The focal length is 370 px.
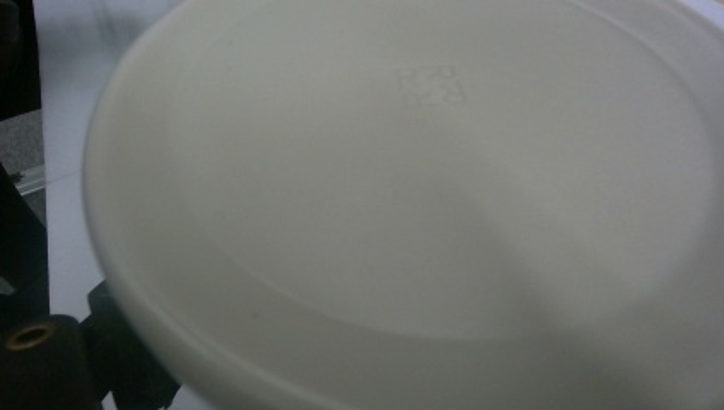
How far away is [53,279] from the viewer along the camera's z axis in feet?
0.588

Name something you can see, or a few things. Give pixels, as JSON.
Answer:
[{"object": "container", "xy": [408, 197]}]

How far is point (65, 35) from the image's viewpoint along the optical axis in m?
0.294

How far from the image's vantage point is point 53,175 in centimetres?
21.5

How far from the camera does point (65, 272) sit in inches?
7.14

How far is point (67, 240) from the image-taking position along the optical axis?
19.2 cm
